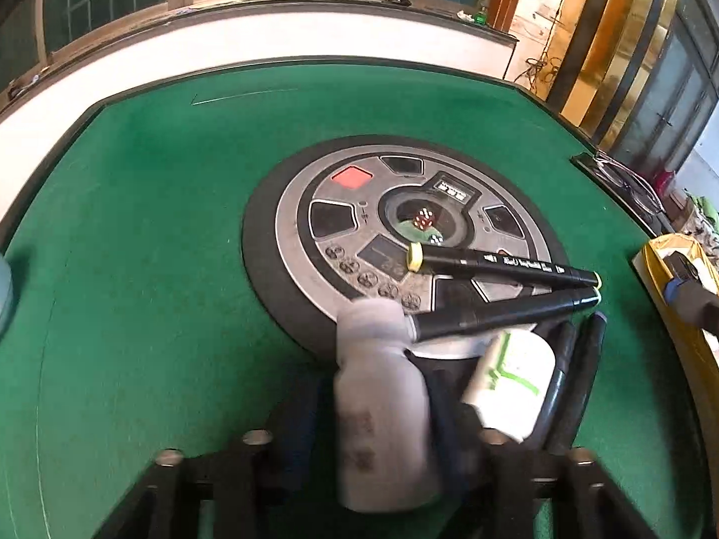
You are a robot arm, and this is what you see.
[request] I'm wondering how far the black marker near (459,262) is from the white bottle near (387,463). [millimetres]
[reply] 109 mm
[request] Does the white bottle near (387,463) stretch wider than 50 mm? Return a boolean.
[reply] False
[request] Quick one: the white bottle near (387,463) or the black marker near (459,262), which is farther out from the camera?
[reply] The black marker
